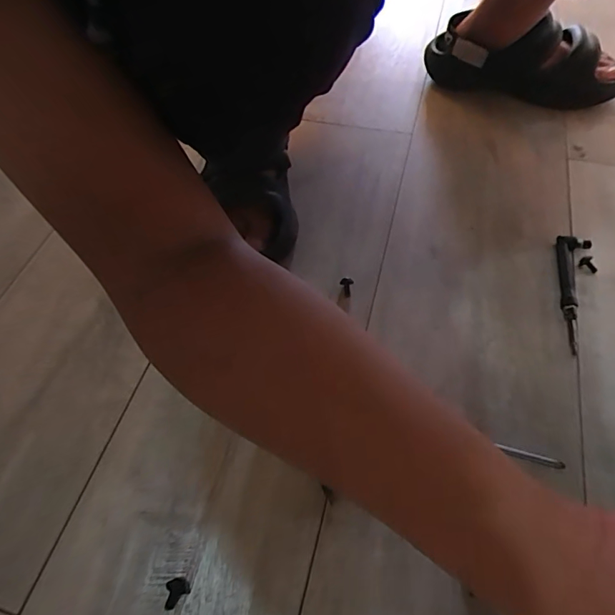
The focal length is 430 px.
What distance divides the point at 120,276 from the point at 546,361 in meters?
0.38

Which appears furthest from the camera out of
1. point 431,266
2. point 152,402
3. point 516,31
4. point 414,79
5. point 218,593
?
point 414,79

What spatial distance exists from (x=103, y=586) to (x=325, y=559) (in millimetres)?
173

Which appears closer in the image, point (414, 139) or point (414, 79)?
point (414, 139)

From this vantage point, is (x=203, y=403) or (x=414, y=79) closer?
(x=203, y=403)

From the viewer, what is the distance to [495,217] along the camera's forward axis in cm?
50.9

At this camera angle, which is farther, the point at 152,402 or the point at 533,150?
the point at 533,150

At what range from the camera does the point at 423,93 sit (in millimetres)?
650

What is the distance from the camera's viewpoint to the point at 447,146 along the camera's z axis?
583 mm

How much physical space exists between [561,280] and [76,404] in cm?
50.8

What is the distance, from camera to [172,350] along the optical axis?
231mm

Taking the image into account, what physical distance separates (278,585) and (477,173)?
506mm

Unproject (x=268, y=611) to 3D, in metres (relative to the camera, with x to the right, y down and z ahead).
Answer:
(-0.029, 0.225, 0.318)

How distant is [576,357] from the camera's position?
0.41 metres

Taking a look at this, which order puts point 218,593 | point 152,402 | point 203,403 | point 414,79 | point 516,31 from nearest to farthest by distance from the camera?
1. point 203,403
2. point 218,593
3. point 152,402
4. point 516,31
5. point 414,79

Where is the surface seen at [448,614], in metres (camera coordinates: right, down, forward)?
(0.102, 0.222, 0.312)

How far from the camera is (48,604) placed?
0.33 m

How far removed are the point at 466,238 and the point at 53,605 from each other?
51.2 centimetres

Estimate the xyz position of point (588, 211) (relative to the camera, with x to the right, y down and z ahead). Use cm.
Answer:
(33.0, -11.3, 50.5)

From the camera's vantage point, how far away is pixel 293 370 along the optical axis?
21.2 centimetres

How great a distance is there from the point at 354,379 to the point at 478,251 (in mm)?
339

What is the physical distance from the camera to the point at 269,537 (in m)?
0.35

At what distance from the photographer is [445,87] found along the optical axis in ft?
2.12
